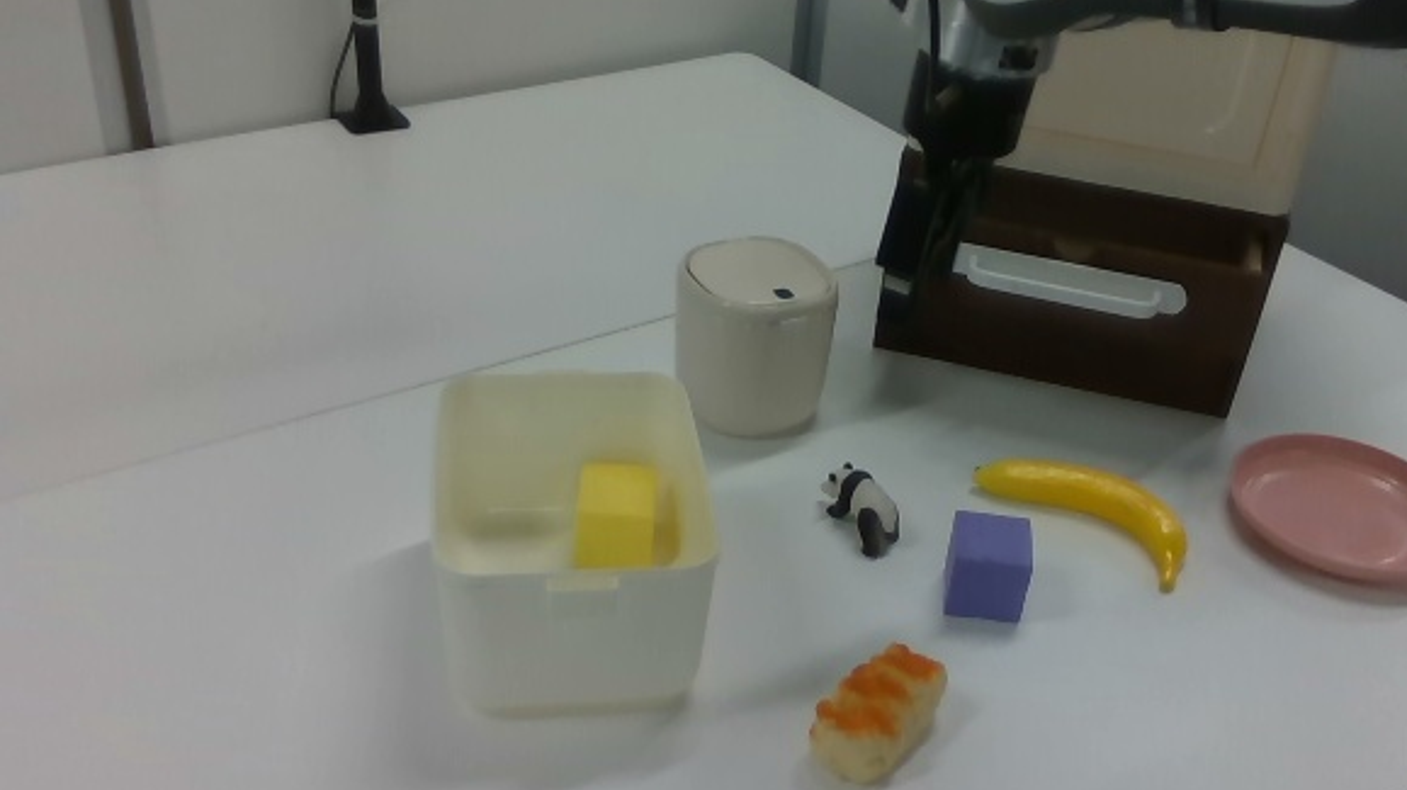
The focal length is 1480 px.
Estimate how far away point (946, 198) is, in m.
0.920
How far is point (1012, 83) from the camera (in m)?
0.899
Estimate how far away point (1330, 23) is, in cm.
63.6
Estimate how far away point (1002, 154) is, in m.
0.910
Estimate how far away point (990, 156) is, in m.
0.905
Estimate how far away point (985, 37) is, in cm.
85.7
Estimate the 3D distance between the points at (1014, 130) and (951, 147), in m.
0.042
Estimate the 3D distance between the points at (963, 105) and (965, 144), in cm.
2.4
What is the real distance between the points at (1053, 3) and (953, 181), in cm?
21.2
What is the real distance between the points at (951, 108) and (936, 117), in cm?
1.2
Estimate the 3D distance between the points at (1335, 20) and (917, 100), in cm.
31.2
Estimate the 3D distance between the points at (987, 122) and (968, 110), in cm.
1.5
